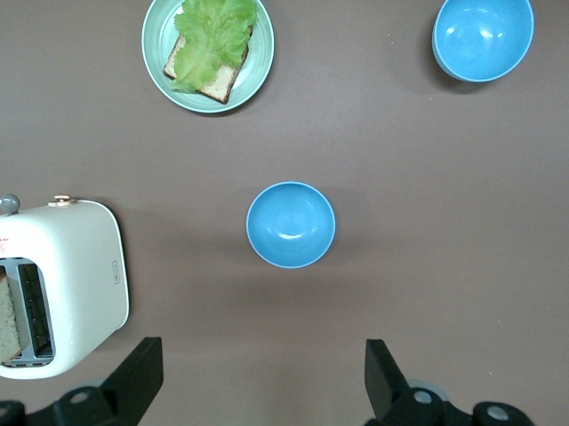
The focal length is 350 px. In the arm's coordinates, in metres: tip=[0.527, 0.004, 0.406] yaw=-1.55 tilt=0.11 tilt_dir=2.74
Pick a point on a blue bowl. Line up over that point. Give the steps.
Blue bowl: at (291, 221)
Going straight down, the gripper lands at: (291, 209)
Offset right in the image ≈ -0.001 m
Offset up in the image ≈ -0.019 m
Image right, in the arm's axes = (cos(yaw), sin(yaw)) = (cos(-1.55), sin(-1.55)) = (0.021, -1.000)
Image up, in the arm's axes = (-sin(yaw), cos(yaw)) = (1.000, 0.021)
Move = offset right × image right + offset up × image up = -0.001 × (0.021, -1.000) + (-0.019) × (1.000, 0.021) = (-0.019, 0.001) m
Goal = tip + move = (0.527, 0.004) + (-0.019, 0.001) = (0.508, 0.005) m
Distance to move = √((-0.019)² + 0.001²) = 0.019 m
Lined up before the move (within 0.02 m)? 0.019 < 0.02, so yes
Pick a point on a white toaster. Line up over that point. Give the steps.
White toaster: at (62, 257)
Going straight down, the gripper lands at: (291, 209)
Offset right in the image ≈ -0.285 m
Offset up in the image ≈ -0.032 m
Image right, in the arm's axes = (cos(yaw), sin(yaw)) = (cos(-1.55), sin(-1.55)) = (0.021, -1.000)
Image up, in the arm's axes = (-sin(yaw), cos(yaw)) = (1.000, 0.021)
Move = offset right × image right + offset up × image up = -0.285 × (0.021, -1.000) + (-0.032) × (1.000, 0.021) = (-0.038, 0.284) m
Goal = tip + move = (0.527, 0.004) + (-0.038, 0.284) = (0.489, 0.288) m
Distance to move = √((-0.038)² + 0.284²) = 0.287 m
Lined up before the move (within 0.02 m)? 0.287 ≥ 0.02, so no
